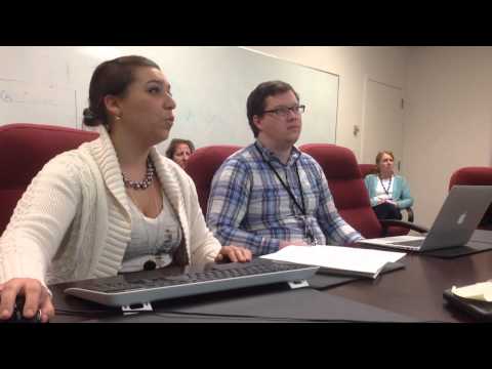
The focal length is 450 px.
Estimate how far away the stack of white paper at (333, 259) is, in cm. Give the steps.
Opposite edges: (274, 252), (401, 267)
Physical size ≈ 28.7 cm
Size in pixels = √((401 − 274)² + (267 − 252)²) = 128 px
Depth = focal length × physical size / size in pixels = 450 × 28.7 / 128 = 100.9 cm
